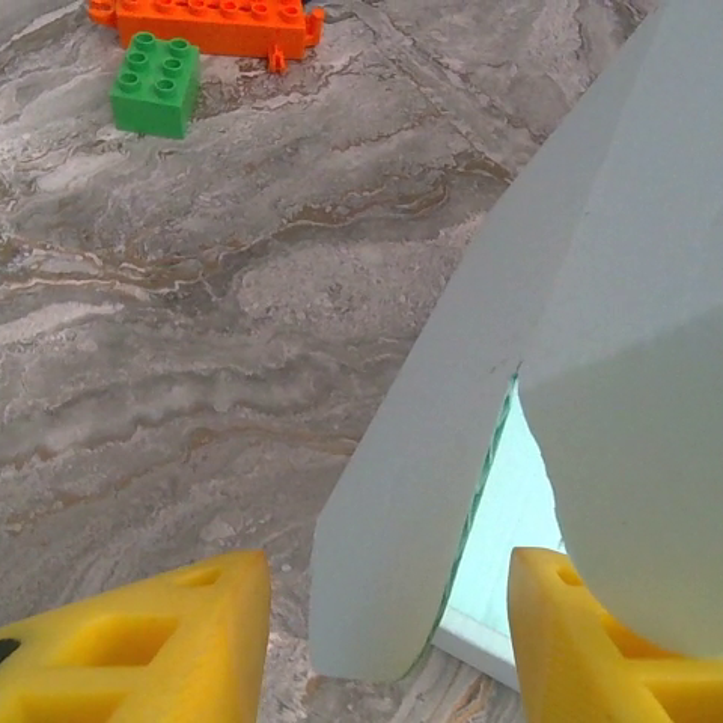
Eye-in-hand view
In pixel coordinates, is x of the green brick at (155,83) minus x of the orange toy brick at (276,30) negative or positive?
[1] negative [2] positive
[1]
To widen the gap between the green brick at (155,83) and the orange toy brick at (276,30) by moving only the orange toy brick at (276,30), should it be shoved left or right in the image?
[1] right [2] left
[1]
